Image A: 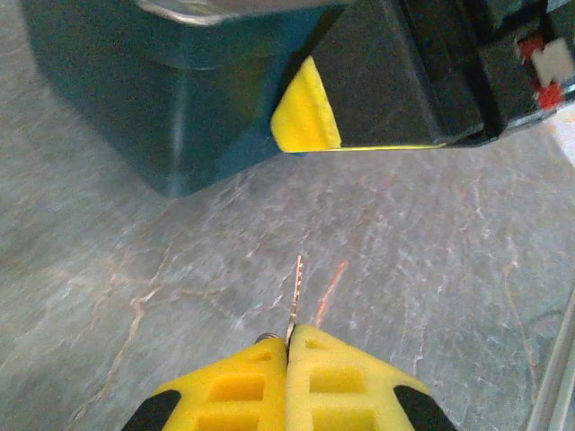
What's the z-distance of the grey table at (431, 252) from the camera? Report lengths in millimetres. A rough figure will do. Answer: The grey table at (431, 252) sits about 296 mm away.
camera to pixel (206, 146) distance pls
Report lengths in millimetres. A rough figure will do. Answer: Pixel (206, 146) sits about 150 mm away.
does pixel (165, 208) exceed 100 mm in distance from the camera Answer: Yep.
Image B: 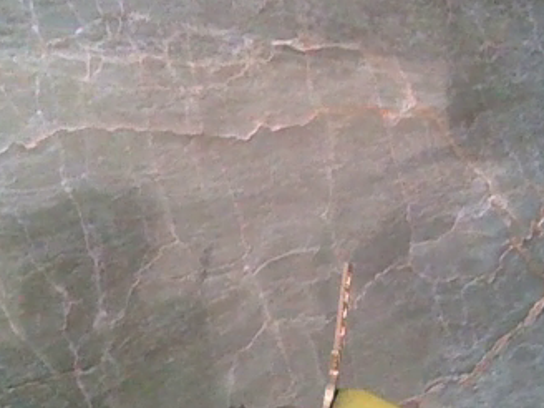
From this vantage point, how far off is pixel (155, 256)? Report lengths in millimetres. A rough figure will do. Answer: It's about 156 mm away.
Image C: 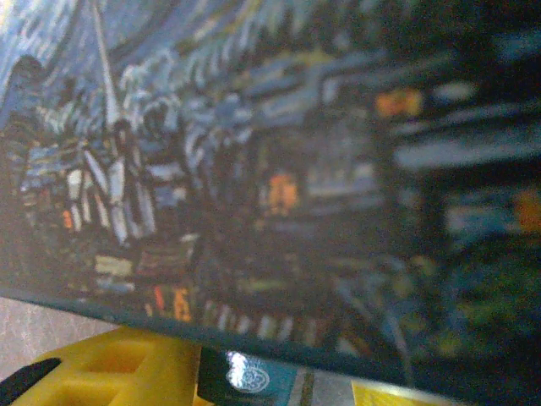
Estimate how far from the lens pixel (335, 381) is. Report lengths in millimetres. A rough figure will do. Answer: It's roughly 111 mm from the lens.
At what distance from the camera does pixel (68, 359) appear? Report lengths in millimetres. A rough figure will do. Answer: It's roughly 64 mm from the lens.
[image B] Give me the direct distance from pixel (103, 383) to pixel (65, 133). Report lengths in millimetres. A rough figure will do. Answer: 58 mm
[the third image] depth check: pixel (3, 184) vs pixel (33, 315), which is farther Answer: It's pixel (33, 315).
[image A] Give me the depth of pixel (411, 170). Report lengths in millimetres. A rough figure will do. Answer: Estimated at 325 mm.
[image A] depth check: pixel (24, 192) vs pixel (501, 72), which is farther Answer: Pixel (24, 192) is further away.
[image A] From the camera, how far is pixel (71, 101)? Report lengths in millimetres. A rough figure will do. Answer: Depth: 179 mm.
